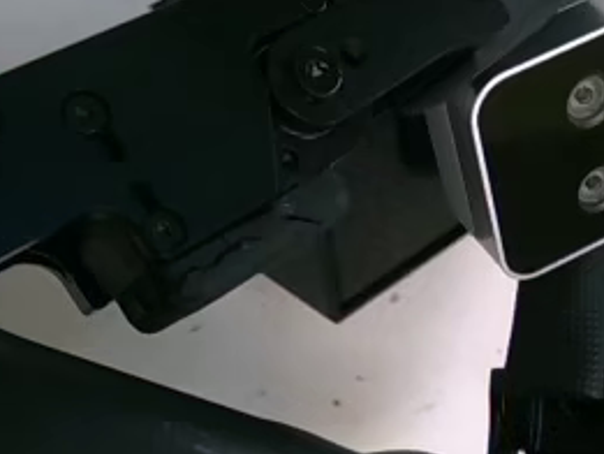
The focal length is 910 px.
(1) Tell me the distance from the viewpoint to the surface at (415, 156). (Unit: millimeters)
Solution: 171mm.
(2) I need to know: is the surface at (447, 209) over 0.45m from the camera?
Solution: No.
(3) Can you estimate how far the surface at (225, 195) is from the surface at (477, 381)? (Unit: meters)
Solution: 0.237m.
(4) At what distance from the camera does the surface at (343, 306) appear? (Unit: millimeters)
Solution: 177mm.
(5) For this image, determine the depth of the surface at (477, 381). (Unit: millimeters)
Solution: 309mm.
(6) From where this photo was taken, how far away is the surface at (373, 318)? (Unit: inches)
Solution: 10.0in.
